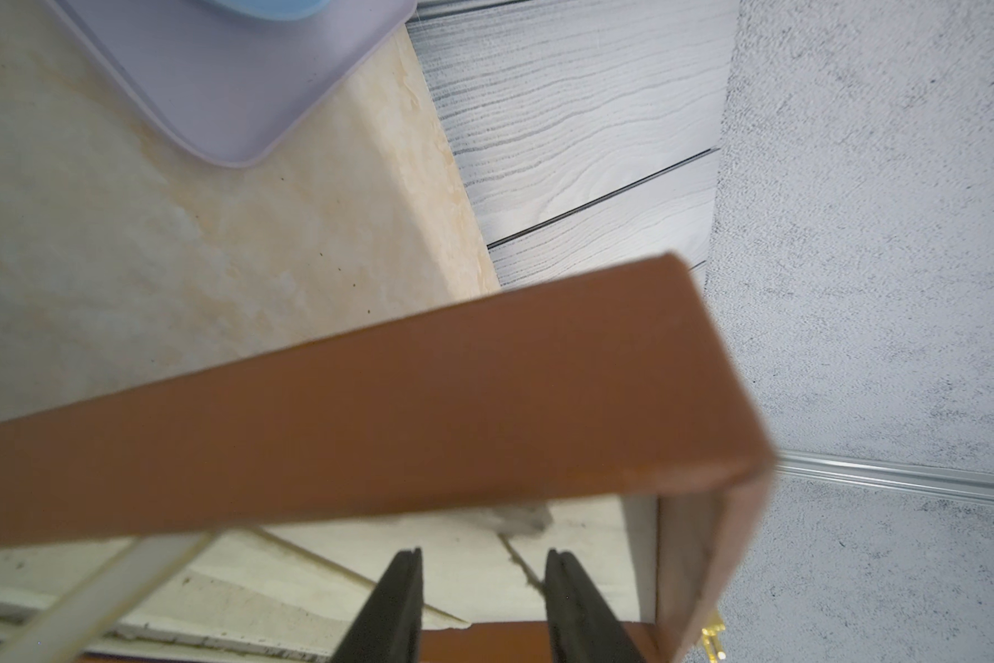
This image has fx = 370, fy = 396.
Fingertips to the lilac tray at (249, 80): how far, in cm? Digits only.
23.8
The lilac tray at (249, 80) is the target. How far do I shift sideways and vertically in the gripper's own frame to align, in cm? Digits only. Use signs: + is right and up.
-11.7, 11.7
